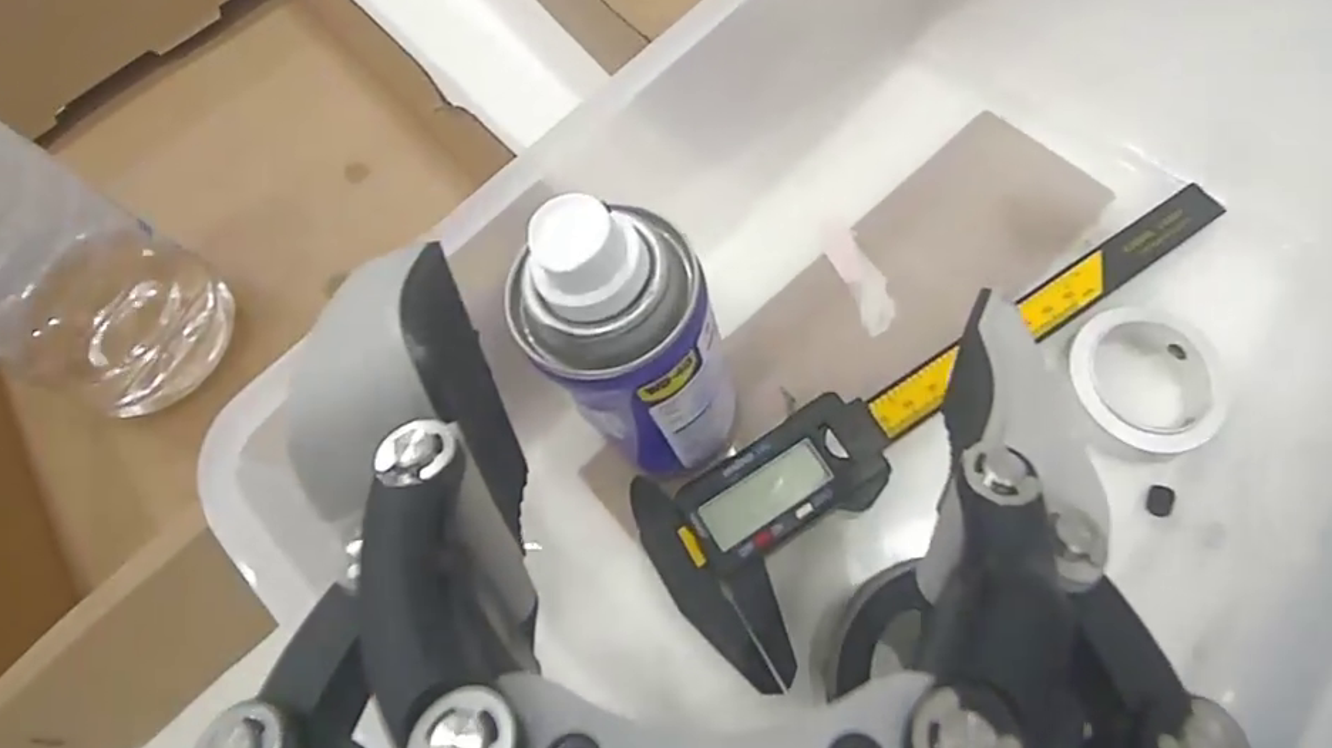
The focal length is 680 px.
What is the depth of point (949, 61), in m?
0.297
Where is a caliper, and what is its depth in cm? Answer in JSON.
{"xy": [870, 415], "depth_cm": 20.0}
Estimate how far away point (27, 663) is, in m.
0.150
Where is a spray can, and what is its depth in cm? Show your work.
Pixel: (628, 344)
Edges: (569, 391), (700, 263)
Size in the image = √((700 - 569)² + (391 - 263)²) = 183 px
Physical size ≈ 4.1 cm
Depth = focal length · physical size / size in the image = 680 · 4.1 / 183 = 15.2 cm
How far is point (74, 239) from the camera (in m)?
0.204
